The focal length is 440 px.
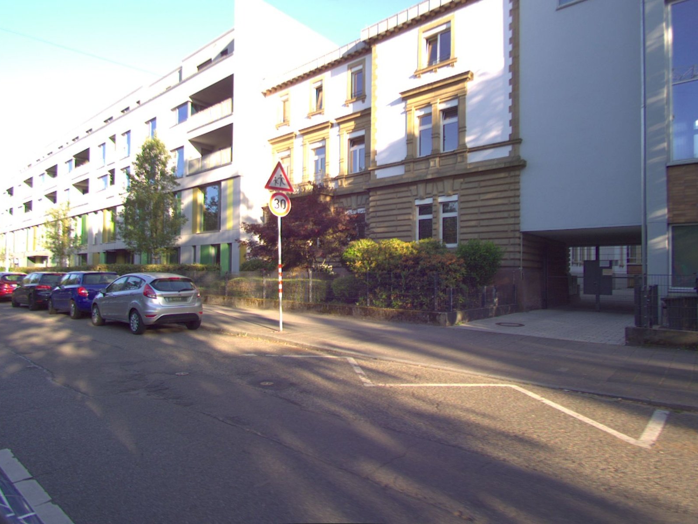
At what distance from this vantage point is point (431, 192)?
18154 millimetres

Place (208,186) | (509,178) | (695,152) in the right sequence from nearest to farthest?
(695,152) < (509,178) < (208,186)

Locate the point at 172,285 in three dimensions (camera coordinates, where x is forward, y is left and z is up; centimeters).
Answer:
(1065, 437, -56)

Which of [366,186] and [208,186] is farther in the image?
[208,186]

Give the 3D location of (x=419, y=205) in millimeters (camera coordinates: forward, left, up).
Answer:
(18729, -2994, 2369)

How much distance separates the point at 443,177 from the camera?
1763cm

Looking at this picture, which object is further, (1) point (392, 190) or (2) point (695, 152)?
(1) point (392, 190)

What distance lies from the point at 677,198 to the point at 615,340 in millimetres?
5035

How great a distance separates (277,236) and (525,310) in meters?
9.34

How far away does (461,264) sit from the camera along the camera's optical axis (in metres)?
12.4

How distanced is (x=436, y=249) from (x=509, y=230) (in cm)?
401

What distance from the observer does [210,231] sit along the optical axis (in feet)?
89.0

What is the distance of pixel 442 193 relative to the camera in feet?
58.5

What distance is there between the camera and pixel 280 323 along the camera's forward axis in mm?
12258

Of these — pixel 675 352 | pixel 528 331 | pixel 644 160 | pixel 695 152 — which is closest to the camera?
pixel 675 352

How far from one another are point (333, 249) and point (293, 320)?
11.1 feet

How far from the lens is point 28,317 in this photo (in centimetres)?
1394

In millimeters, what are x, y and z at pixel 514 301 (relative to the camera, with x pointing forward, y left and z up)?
(15496, -5840, -1363)

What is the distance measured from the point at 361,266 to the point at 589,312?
8933mm

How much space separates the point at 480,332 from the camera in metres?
10.8

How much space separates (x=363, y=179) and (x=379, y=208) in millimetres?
2093

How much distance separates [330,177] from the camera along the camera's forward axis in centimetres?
2247

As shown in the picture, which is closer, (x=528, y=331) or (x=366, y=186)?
(x=528, y=331)
